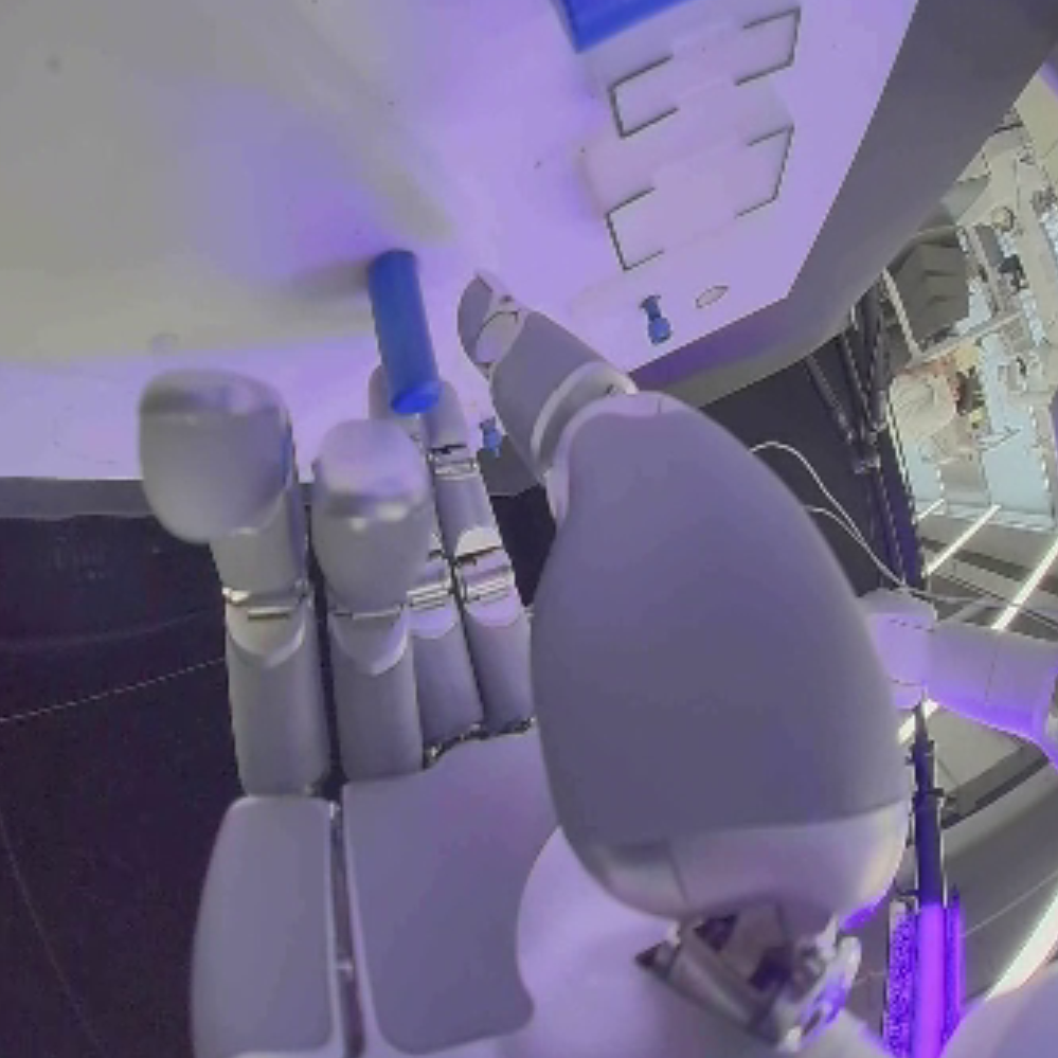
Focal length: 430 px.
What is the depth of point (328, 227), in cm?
10.7
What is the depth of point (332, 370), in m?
0.175
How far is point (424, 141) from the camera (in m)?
0.097
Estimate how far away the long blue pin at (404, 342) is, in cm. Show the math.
True span ≈ 4.3 cm
Endpoints: (387, 252), (418, 411)
Span in pixels = sqrt((418 - 387)^2 + (411 - 252)^2) = 162 px
Depth = focal length * true span / span in pixels = 430 * 4.3 / 162 = 11.4 cm
